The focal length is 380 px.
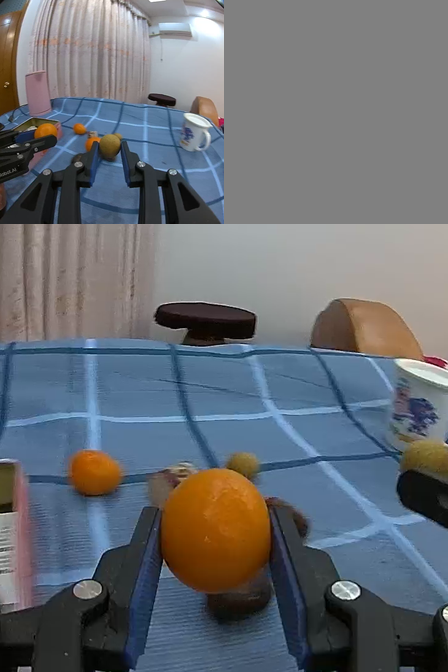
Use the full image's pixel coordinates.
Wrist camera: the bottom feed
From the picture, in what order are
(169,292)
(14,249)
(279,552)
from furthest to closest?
(169,292), (14,249), (279,552)

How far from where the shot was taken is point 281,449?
38.0cm

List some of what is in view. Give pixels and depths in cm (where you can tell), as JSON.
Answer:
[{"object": "longan", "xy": [241, 465]}, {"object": "orange", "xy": [215, 530], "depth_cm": 10.3}, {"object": "mandarin", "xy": [94, 471], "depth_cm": 27.0}, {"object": "mug", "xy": [429, 406], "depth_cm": 37.1}, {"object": "table", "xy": [208, 391], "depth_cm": 45.1}]

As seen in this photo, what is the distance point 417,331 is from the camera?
91.98 inches

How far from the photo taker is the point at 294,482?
0.331 metres

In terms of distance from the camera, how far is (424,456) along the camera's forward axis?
5.89 inches

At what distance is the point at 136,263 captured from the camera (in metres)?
2.182

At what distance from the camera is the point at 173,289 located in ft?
8.253

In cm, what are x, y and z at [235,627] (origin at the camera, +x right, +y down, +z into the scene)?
(0.7, 10.0, 19.3)

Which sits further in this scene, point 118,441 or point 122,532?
point 118,441

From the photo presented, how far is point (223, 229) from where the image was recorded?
229.3cm

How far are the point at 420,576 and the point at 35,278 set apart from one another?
1609mm

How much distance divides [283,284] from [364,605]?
8.614ft

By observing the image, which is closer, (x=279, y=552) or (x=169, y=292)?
(x=279, y=552)

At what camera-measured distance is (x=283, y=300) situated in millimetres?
2457

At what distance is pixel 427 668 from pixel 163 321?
218.4 centimetres

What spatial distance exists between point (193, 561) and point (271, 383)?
0.399m

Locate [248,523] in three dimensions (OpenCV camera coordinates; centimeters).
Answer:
(0.7, 2.2, 10.7)
